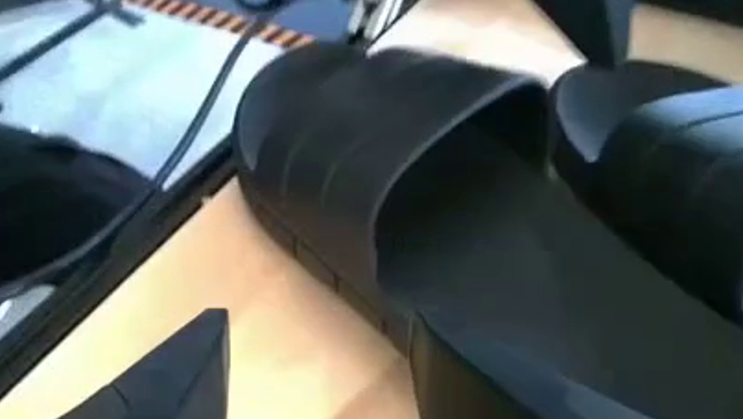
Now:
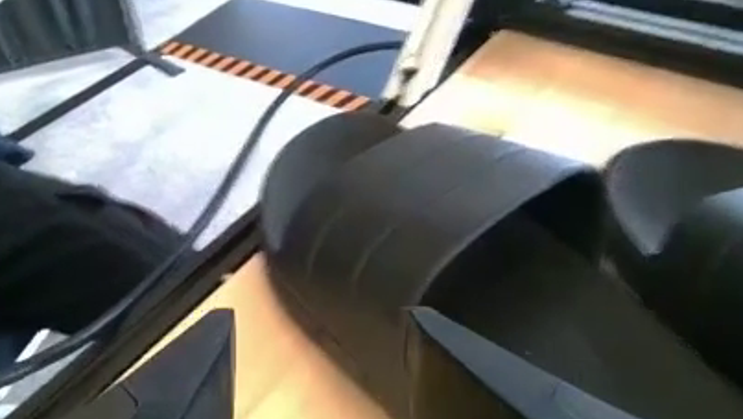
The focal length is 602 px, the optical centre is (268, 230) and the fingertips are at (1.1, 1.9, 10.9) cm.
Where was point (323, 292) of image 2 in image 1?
[296, 206]
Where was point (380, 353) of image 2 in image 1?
[347, 255]
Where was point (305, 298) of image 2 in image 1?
[280, 213]
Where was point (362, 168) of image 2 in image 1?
[330, 92]
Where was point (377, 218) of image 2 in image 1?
[342, 136]
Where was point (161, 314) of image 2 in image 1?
[145, 237]
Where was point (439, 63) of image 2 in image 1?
out of view
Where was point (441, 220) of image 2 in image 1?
[402, 128]
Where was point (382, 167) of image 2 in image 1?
[348, 90]
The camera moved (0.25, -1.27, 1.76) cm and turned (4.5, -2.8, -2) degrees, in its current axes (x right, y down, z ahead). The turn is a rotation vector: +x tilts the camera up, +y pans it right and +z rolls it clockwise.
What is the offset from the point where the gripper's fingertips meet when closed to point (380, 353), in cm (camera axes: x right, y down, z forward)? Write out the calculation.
Match in image 1: (347, 255)
Lens distortion: small
With the camera's turn undone = (347, 255) rotated by (-4.5, 2.8, 2) degrees = (376, 306)
Shift in y = 306 − 353 = -47 px
Pixels from centre = 306 − 230 = 76 px
Depth = (focal length × move down − pixels from centre × move ahead) ÷ shift = (602 × (-1.27) − 76 × 1.76) ÷ (-47) = (-764.54 − 133.76) ÷ (-47) = -898.3 ÷ (-47) = 19.1 cm
Right of the camera = (x − centre x) × depth ÷ focal length = (380 − 268) × 19.1 ÷ 602 = 3.6 cm
Down from the camera = (y − centre y) × depth ÷ focal length = (353 − 230) × 19.1 ÷ 602 = 3.9 cm
From the fingertips = (right, down, depth) − fingertips = (3.6, 3.9, 19.1) − (1.1, 1.9, 10.9) = (2.5, 2.0, 8.2) cm
Between the fingers? no
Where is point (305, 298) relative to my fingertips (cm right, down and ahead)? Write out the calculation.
Match in image 1: (280, 213)
Lens distortion: small
With the camera's turn undone = (280, 213) rotated by (-4.5, 2.8, 2) degrees = (309, 261)
Shift in y = 261 − 298 = -37 px
Pixels from centre = 261 − 230 = 31 px
Depth = (focal length × move down − pixels from centre × move ahead) ÷ shift = (602 × (-1.27) − 31 × 1.76) ÷ (-37) = (-764.54 − 54.56) ÷ (-37) = -819.1 ÷ (-37) = 22.1 cm
Right of the camera = (x − centre x) × depth ÷ focal length = (305 − 268) × 22.1 ÷ 602 = 1.4 cm
Down from the camera = (y − centre y) × depth ÷ focal length = (298 − 230) × 22.1 ÷ 602 = 2.5 cm
From the fingertips = (right, down, depth) − fingertips = (1.4, 2.5, 22.1) − (1.1, 1.9, 10.9) = (0.3, 0.6, 11.2) cm
Between the fingers? no
